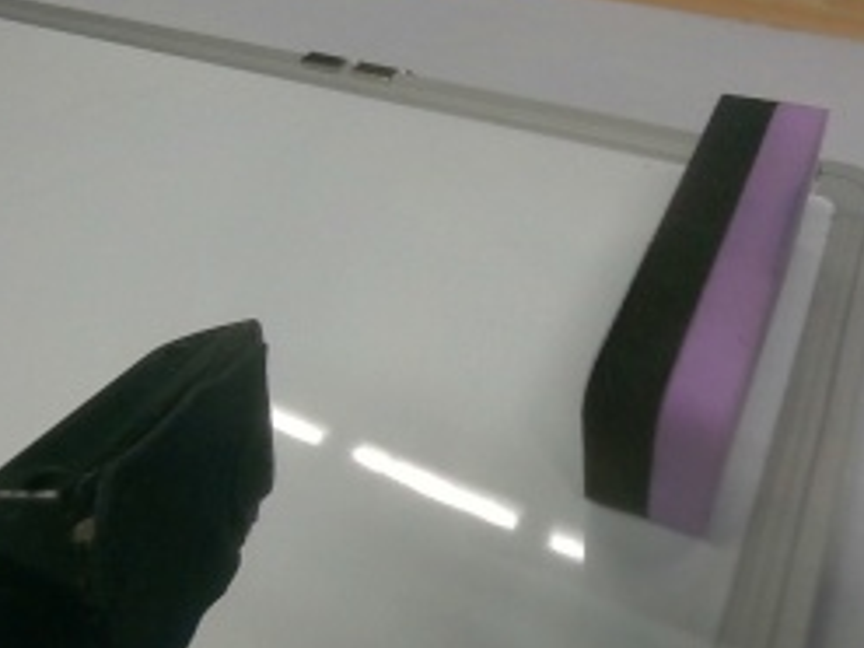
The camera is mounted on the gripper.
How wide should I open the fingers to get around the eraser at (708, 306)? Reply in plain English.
I'd put it at 1.1 inches.
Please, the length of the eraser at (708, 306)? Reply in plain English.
4.3 inches.
